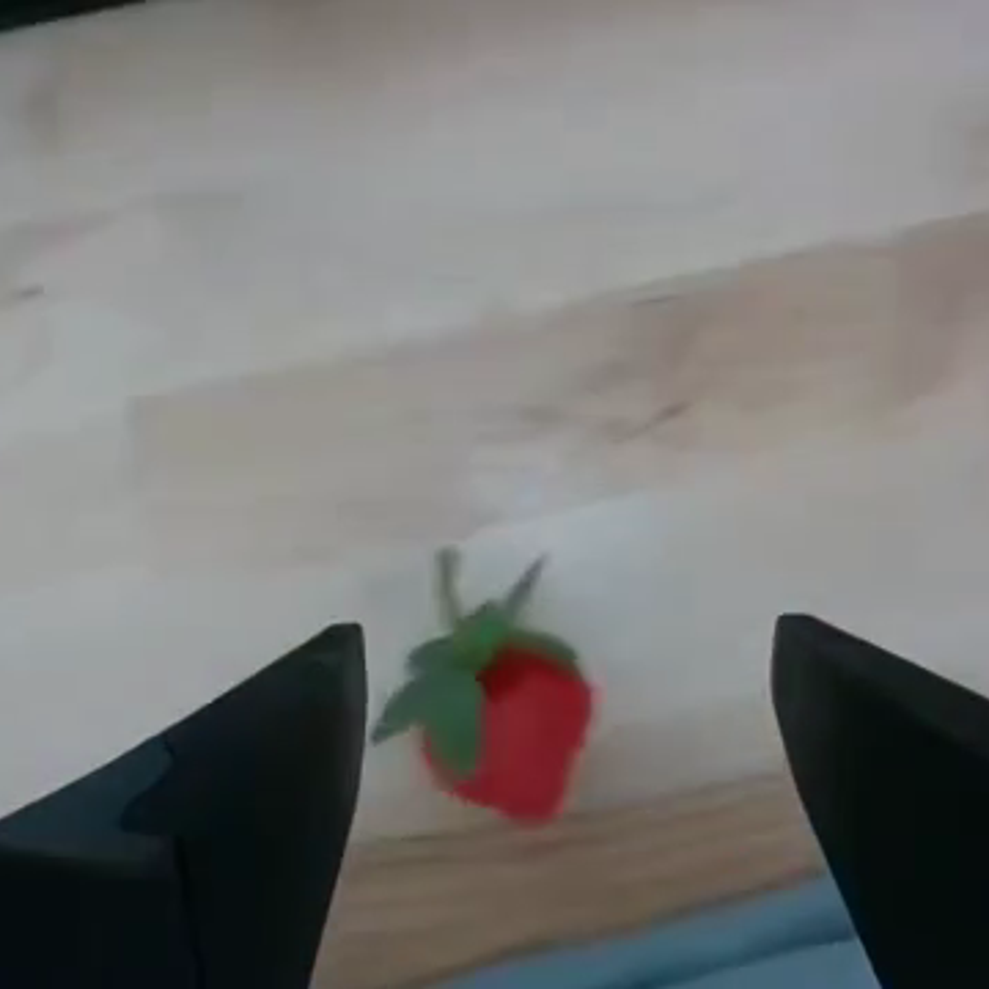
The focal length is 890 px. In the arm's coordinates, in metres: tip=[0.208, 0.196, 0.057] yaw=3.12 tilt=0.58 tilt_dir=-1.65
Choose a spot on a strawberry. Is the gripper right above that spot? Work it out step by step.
Strawberry: at (495, 701)
Spot straight below the gripper: (538, 673)
Offset right in the image ≈ -0.007 m
Offset up in the image ≈ -0.005 m
Image right, in the arm's axes = (cos(yaw), sin(yaw)) = (cos(3.12), sin(3.12)) = (-1.000, 0.022)
Image up, in the arm's axes = (-sin(yaw), cos(yaw)) = (-0.022, -1.000)
Move = offset right * image right + offset up * image up = -0.007 * (-1.000, 0.022) + (-0.005) * (-0.022, -1.000) = (0.007, 0.005) m
Target = tip + move = (0.208, 0.196) + (0.007, 0.005) = (0.215, 0.201) m
Length of the move = sqrt(0.007^2 + 0.005^2) = 0.009 m
Lined up (within 0.02 m)? 0.009 < 0.02, so yes
